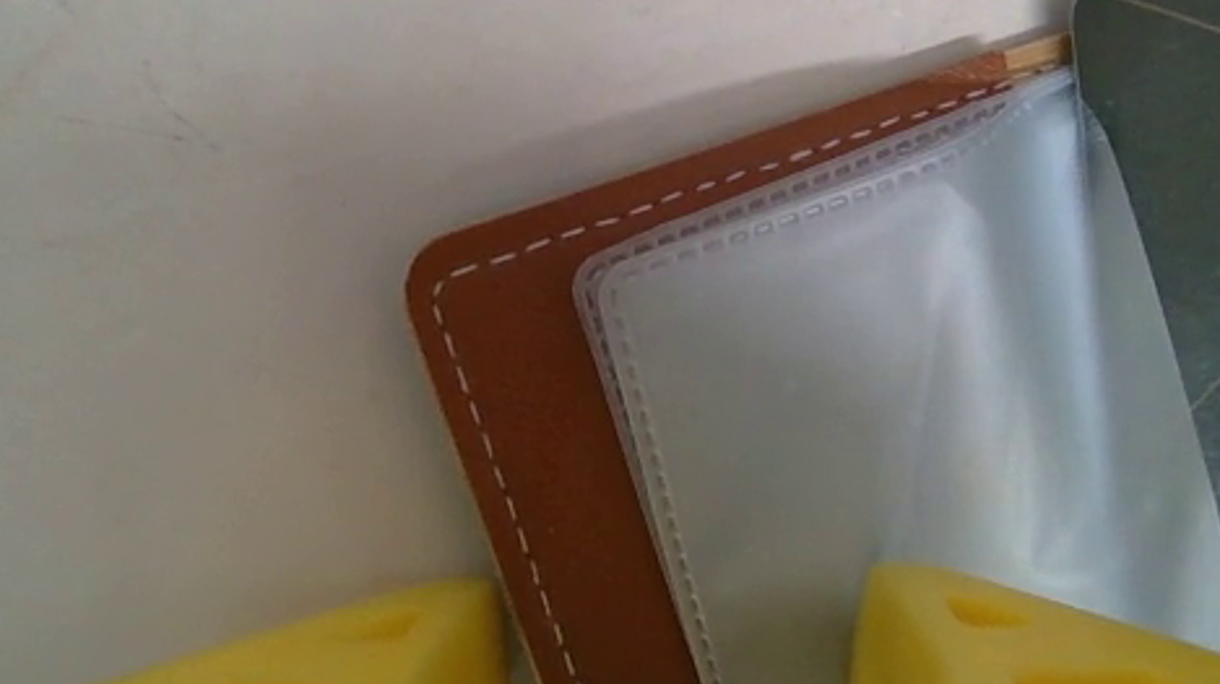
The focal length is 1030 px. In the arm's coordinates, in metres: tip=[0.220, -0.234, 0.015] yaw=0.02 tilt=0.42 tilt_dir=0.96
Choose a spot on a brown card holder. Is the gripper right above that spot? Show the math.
Brown card holder: at (511, 362)
Where the gripper would land: (676, 613)
Gap right in the image ~ -0.015 m
Gap up in the image ~ 0.024 m
Image right, in the arm's axes = (cos(yaw), sin(yaw)) = (cos(0.02), sin(0.02)) = (1.000, 0.020)
Image up, in the arm's axes = (-sin(yaw), cos(yaw)) = (-0.020, 1.000)
Move = gap right * image right + gap up * image up = -0.015 * (1.000, 0.020) + 0.024 * (-0.020, 1.000) = (-0.015, 0.024) m
New position = tip + move = (0.220, -0.234) + (-0.015, 0.024) = (0.205, -0.210) m
Distance to move = sqrt((-0.015)**2 + 0.024**2) = 0.028 m
Lined up (within 0.02 m)? 0.028 >= 0.02, so no
